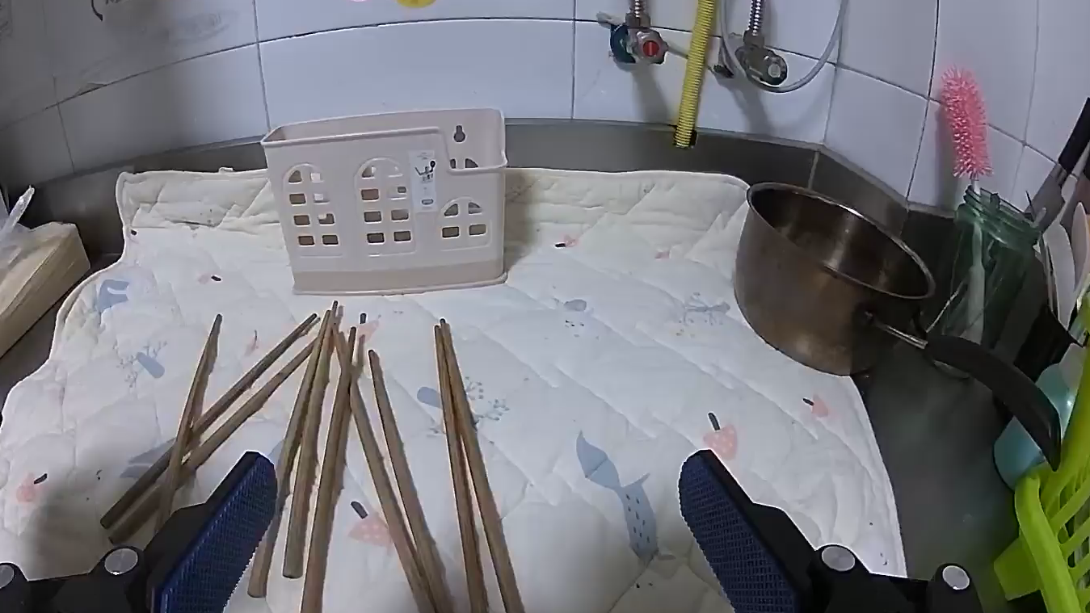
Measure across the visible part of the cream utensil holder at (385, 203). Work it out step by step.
Physical size: about 18.9 cm
Edge pixels: (277, 210), (505, 197)
Size in the image = sqrt((505 - 277)^2 + (210 - 197)^2) = 228 px
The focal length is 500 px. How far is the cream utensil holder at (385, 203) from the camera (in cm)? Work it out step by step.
Distance = focal length * physical size / size in the image = 500 * 18.9 / 228 = 41.4 cm
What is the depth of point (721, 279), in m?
0.435
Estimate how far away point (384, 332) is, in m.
0.380
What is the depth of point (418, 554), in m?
0.226
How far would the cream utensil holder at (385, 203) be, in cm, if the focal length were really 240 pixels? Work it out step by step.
Distance = focal length * physical size / size in the image = 240 * 18.9 / 228 = 19.9 cm
